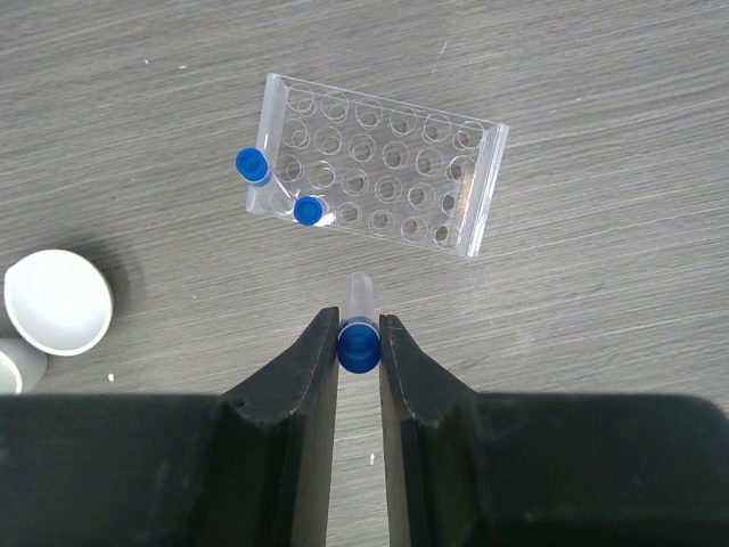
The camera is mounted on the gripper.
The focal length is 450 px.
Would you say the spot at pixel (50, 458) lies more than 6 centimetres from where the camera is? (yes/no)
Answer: No.
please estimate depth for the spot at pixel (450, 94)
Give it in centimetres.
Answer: Somewhere near 26.9 centimetres.
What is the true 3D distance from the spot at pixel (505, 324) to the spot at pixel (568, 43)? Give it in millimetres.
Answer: About 176 millimetres apart.
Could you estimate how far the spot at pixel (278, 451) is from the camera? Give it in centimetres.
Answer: It's 4.8 centimetres away.
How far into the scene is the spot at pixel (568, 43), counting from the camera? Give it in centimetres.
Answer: Looks like 26.4 centimetres.
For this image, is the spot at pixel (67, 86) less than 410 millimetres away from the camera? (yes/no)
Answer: Yes.
